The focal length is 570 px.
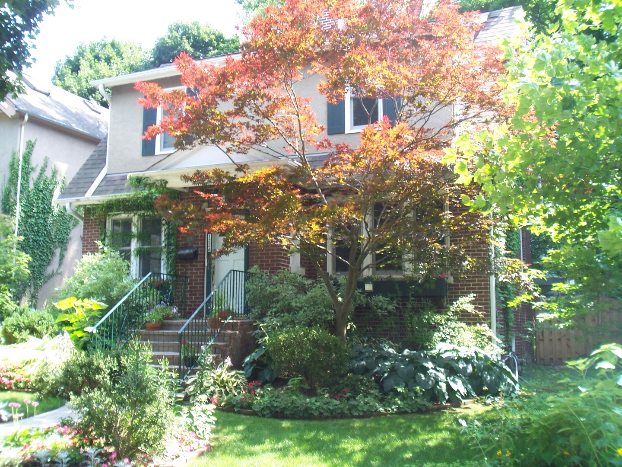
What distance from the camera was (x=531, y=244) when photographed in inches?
952

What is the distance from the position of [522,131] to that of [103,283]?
25.8ft

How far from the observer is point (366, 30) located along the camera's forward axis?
8.34m

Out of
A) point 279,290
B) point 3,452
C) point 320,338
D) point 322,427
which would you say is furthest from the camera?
point 279,290

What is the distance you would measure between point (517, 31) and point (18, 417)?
5.80 metres

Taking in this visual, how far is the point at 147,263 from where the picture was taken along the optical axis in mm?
12875

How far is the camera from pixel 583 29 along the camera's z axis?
4789mm

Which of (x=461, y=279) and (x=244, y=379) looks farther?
(x=461, y=279)

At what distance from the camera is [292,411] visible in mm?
7125

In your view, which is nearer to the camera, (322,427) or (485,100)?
(322,427)

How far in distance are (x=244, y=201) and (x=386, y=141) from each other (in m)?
2.22

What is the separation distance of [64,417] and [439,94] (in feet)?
21.4

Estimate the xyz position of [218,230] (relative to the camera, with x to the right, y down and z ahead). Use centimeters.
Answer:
(-129, -4, 796)

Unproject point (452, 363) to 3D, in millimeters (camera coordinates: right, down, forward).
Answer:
(1940, 1785, 7891)

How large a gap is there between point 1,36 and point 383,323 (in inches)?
289

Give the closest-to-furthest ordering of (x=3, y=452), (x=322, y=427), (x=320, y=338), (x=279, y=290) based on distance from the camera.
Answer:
(x=3, y=452) → (x=322, y=427) → (x=320, y=338) → (x=279, y=290)

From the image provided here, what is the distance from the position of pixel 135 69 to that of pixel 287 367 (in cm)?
2984

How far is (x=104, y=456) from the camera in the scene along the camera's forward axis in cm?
509

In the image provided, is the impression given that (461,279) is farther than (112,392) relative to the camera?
Yes

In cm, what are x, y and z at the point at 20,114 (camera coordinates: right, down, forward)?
(-828, -340, 1638)

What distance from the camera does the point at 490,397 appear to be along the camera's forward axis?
25.5 feet

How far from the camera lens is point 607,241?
11.7 ft

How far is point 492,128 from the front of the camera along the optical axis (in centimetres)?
733
